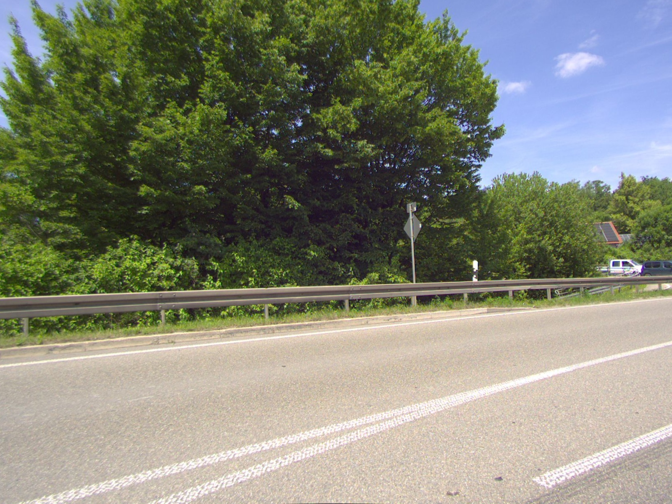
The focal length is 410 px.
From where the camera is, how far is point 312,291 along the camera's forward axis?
348 inches

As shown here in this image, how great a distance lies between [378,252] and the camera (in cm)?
1223

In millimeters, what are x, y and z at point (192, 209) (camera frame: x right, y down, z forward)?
(-4426, -1254, 12808)

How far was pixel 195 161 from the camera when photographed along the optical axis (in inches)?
379

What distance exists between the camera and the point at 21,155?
8872 millimetres

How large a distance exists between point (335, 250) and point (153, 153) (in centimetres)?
710

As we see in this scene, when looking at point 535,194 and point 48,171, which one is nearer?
point 48,171

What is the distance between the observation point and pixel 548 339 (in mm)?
7268

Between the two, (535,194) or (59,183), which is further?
(535,194)

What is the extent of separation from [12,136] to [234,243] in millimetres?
6574

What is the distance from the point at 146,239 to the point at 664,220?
2874 inches

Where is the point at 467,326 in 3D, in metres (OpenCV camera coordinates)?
(2.63, 1.45, 8.26)

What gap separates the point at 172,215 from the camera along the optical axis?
1204 cm

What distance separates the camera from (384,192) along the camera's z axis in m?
13.6

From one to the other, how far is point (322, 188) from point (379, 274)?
10.6 feet

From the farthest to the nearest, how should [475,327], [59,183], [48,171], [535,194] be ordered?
[535,194] → [48,171] → [59,183] → [475,327]

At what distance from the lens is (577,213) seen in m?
27.0

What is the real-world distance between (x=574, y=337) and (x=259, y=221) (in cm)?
795

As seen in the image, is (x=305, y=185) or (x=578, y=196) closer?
(x=305, y=185)

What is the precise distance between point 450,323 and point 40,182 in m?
9.56

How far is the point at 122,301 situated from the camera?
688 centimetres

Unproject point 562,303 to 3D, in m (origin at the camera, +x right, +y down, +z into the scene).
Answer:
(6.73, 1.49, 12.24)

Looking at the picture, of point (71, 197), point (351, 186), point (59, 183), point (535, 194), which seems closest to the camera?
point (71, 197)
